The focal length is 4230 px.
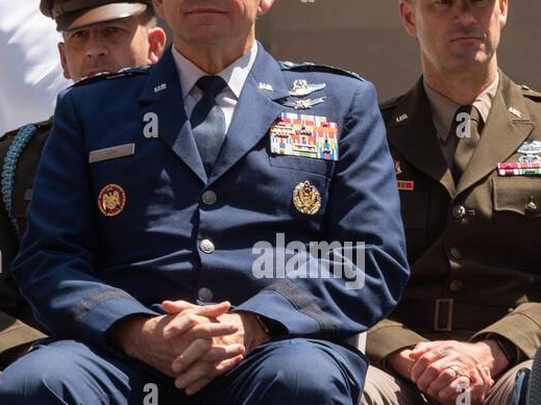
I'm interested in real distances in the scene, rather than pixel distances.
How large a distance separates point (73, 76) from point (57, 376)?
3.86 metres

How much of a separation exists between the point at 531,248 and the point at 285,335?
69.4 inches

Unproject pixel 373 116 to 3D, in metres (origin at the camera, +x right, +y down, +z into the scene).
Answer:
(0.24, -0.20, 9.84)

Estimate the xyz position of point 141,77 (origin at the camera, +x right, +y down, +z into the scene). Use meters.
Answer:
(-0.30, -0.29, 9.99)

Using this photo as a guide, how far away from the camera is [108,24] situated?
40.2 feet

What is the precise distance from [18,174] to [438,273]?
1.56m

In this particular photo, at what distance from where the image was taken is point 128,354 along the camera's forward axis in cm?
894

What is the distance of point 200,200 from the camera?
9513 mm

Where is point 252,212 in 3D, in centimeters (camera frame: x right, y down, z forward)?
(-4, 2, 950)

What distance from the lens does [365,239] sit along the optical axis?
9.44 metres

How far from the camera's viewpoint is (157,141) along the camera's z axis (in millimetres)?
9650

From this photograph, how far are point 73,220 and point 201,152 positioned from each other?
367 mm

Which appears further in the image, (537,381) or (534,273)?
(534,273)

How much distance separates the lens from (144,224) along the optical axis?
31.1 feet

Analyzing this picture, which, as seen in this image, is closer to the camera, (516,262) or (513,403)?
(513,403)

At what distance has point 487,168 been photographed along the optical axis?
10.7 meters

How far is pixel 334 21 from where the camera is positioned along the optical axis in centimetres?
1690

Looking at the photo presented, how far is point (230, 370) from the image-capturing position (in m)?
8.85

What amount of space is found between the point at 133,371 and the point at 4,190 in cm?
282

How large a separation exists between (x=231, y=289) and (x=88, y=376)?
758 mm
